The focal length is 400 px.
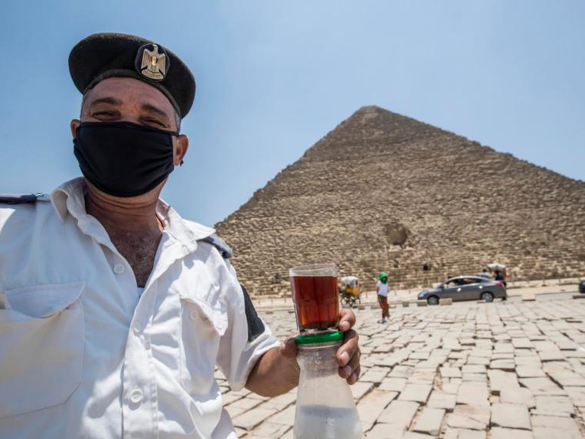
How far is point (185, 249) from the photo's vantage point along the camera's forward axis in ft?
5.05

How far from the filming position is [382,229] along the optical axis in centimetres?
4569

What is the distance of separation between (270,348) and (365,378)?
3107mm

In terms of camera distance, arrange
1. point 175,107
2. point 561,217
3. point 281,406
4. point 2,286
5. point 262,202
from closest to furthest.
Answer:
1. point 2,286
2. point 175,107
3. point 281,406
4. point 561,217
5. point 262,202

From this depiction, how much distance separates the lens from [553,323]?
24.1 ft

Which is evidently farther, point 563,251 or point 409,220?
point 409,220

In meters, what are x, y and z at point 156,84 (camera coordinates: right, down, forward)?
(-0.56, -0.56, 1.66)

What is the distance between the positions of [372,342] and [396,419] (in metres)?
3.60

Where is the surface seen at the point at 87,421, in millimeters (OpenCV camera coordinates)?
(-548, 542, 1083)

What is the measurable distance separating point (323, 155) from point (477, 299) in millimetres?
46391

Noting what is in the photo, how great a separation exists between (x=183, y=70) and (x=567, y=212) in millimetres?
50689

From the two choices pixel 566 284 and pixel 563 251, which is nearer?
pixel 566 284

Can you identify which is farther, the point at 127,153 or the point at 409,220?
the point at 409,220

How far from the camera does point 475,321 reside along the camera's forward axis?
8514 mm

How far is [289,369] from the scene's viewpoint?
1449 millimetres

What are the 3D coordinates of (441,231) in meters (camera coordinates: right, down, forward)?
(16.37, 1.32, 42.77)

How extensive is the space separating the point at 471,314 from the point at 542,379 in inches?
256

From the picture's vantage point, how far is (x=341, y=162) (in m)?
58.2

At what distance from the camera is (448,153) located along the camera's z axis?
54875 mm

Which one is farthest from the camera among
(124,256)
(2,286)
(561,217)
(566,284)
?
(561,217)

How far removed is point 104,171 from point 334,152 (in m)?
60.0

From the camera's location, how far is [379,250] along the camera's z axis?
139 ft

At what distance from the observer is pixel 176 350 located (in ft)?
4.18
